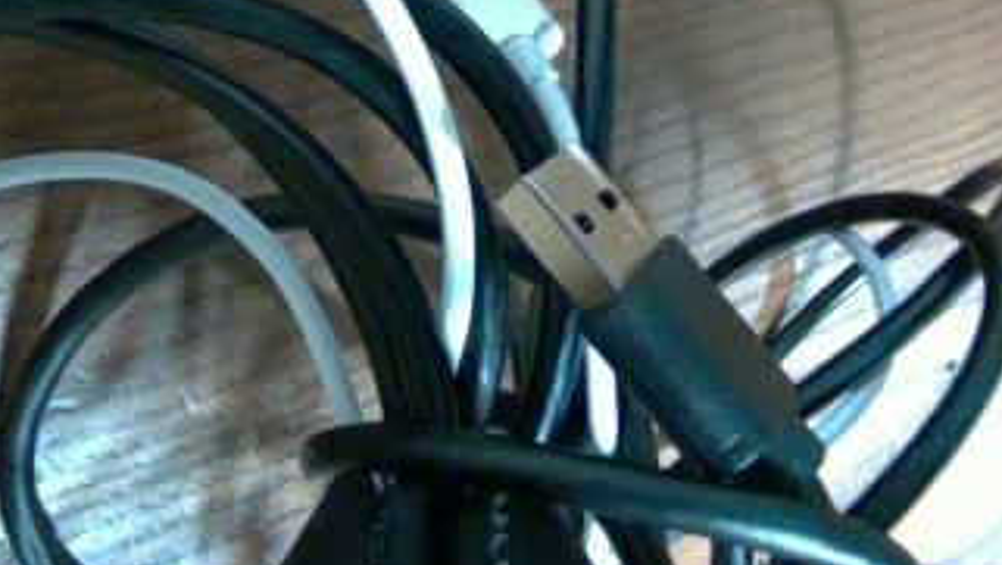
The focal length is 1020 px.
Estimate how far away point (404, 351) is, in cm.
9.8
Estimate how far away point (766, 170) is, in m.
0.204
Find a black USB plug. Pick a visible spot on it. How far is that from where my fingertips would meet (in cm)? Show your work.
Where the fingertips would meet: pixel (430, 532), depth: about 9.5 cm
Black USB plug: pixel (700, 373), depth: about 9.2 cm
Ahead = object depth - fingertip depth = 9.2 - 9.5 = -0.3 cm
Right of the fingertips: about 2.5 cm
Down from the fingertips: about -1.5 cm
Distance = sqrt(ahead^2 + right^2 + down^2) = sqrt((-0.3)^2 + 2.5^2 + (-1.5)^2) = 2.9 cm
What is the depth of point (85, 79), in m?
0.124
